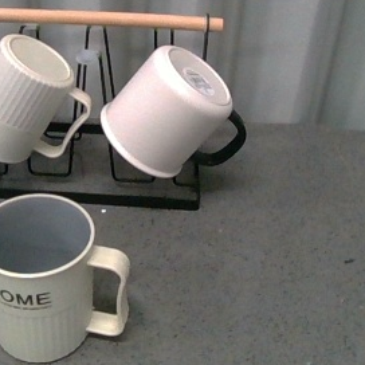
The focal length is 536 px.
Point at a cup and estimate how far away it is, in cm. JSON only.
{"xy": [39, 298], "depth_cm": 34.7}
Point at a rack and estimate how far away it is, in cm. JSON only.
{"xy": [92, 177], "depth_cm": 57.9}
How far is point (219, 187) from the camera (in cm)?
57.4
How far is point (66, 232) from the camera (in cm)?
41.5
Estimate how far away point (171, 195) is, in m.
0.554
